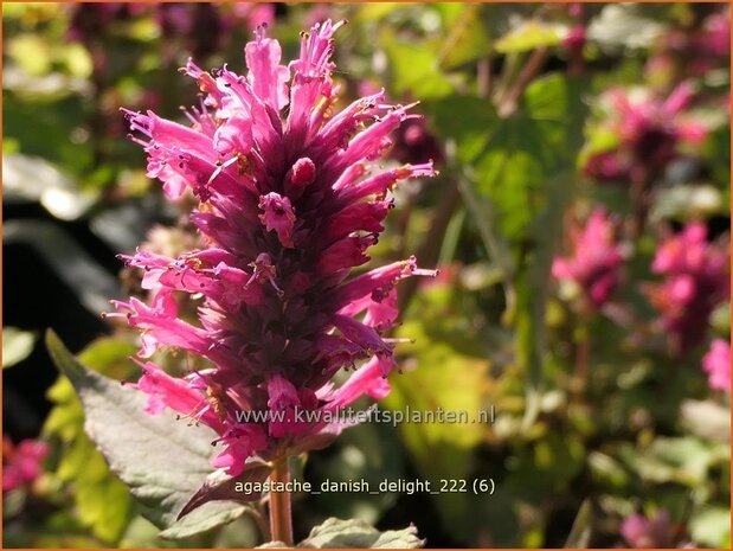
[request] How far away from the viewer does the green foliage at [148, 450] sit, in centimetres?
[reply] The green foliage at [148, 450] sits about 22.6 cm away.
